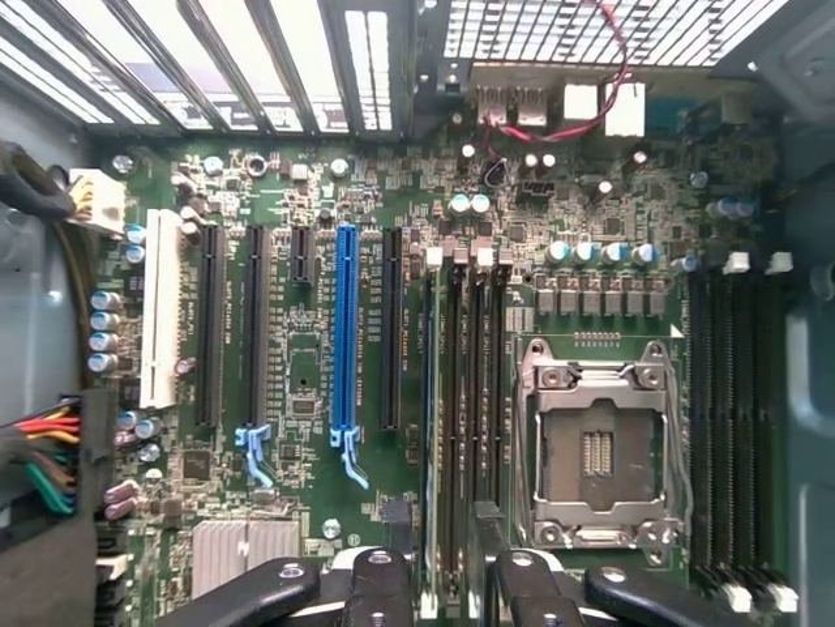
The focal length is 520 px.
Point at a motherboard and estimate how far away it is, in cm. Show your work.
Position in the image: (358, 342)
Edges: (101, 380), (774, 363)
Apparent span = √((774 − 101)² + (380 − 363)²) = 673 px
True span ≈ 31.6 cm
Depth = focal length × true span ÷ apparent span = 520 × 31.6 ÷ 673 = 24.4 cm
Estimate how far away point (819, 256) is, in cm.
22.7
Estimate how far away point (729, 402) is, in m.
0.24
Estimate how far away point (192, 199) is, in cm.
23.9
